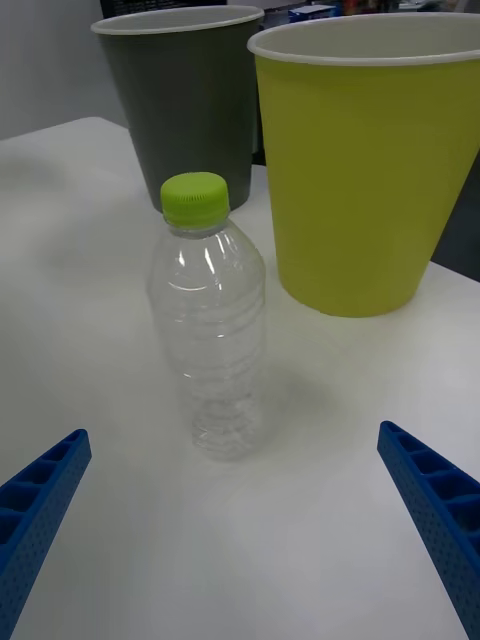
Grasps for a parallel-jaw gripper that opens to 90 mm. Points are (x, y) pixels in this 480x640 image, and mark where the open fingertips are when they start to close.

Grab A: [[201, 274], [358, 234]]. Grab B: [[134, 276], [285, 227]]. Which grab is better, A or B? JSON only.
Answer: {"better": "B", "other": "slips"}

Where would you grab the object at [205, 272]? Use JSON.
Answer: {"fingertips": [[126, 238], [267, 262]]}

